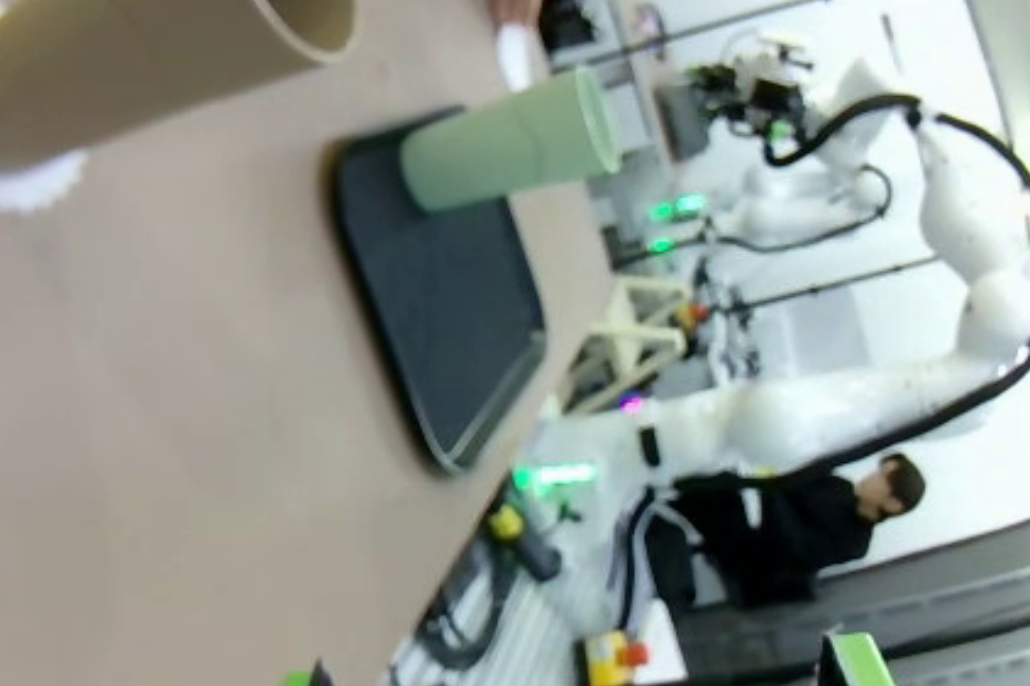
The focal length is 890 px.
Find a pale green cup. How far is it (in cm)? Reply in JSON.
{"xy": [543, 133], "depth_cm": 64.3}
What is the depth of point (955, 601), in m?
3.764
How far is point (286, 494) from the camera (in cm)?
47.5
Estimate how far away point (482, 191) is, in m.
0.690
